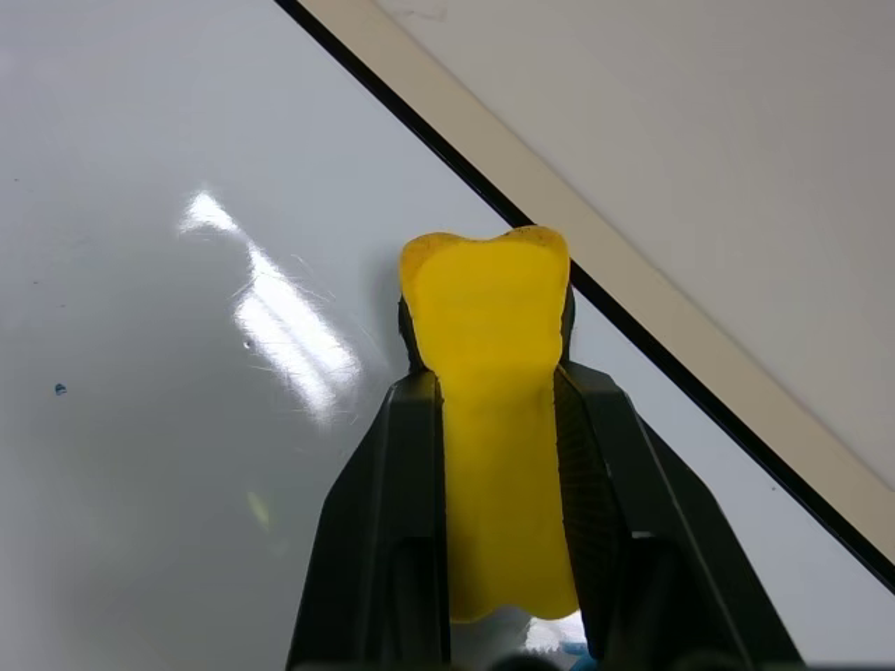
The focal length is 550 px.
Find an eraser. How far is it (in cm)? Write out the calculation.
Location: (485, 294)
Edge pixels: (483, 240), (500, 607)
Size in pixels = √((500 − 483)² + (607 − 240)²) = 367 px
Physical size ≈ 6.2 cm
Depth = focal length × physical size / size in pixels = 550 × 6.2 / 367 = 9.3 cm
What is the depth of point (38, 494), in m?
0.11
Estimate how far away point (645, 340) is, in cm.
12.5
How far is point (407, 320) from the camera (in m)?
0.10
